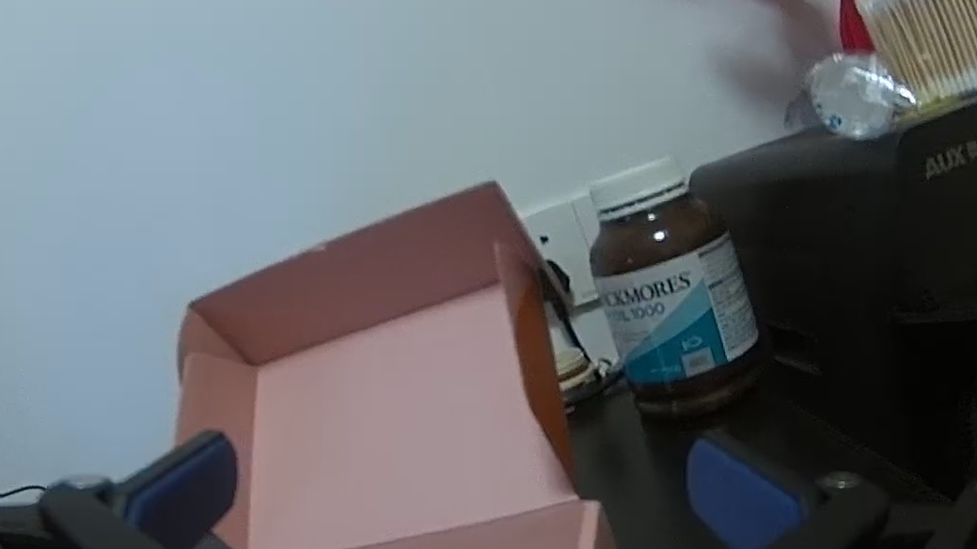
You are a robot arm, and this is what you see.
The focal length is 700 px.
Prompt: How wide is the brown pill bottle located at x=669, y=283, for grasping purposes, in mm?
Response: About 93 millimetres across.

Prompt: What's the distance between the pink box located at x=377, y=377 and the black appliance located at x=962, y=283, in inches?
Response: Around 11.7 inches.

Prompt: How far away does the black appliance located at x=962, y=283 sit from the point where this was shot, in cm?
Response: Close to 28.2 centimetres.

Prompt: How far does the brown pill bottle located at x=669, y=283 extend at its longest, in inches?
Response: I'd put the brown pill bottle located at x=669, y=283 at 6.4 inches.

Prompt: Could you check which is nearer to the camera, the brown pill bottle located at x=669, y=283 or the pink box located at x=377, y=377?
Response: The pink box is nearer.

